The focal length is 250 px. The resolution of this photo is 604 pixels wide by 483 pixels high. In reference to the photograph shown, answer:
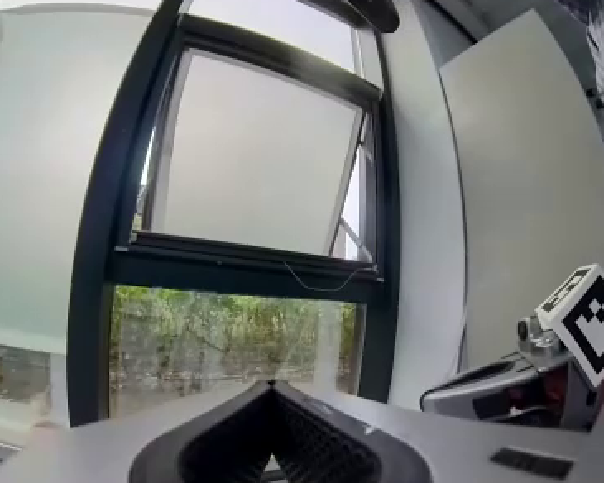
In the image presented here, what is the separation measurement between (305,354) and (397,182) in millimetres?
723

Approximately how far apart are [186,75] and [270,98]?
0.332 m

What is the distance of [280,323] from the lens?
2.563ft

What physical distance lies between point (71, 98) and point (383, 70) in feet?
4.072

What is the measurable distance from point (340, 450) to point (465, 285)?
0.748 meters

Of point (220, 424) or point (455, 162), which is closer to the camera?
point (220, 424)

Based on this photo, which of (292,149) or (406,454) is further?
(292,149)

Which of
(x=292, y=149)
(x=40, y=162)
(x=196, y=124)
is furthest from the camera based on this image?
(x=292, y=149)

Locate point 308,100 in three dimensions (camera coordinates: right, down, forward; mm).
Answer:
(39, -595, 989)

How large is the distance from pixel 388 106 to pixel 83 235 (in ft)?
3.859

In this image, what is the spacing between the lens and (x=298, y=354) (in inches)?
31.44

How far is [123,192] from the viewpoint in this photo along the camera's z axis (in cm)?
51.3

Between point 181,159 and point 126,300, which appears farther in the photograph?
point 181,159

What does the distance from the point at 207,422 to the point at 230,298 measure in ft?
2.259

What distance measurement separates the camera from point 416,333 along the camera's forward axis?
75.7cm

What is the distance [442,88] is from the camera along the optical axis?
790mm

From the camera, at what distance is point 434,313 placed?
2.358 feet

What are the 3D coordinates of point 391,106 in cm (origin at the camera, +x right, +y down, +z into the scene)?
(39.4, -58.3, 101.3)

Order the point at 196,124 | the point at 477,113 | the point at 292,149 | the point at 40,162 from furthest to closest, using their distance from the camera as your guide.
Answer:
the point at 292,149, the point at 196,124, the point at 477,113, the point at 40,162

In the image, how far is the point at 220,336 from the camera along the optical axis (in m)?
0.682

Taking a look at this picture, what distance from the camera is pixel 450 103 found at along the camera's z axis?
29.99 inches

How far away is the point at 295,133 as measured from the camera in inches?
37.81

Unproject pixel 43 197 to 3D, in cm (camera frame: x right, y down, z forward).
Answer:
(-69.4, -14.0, 46.8)
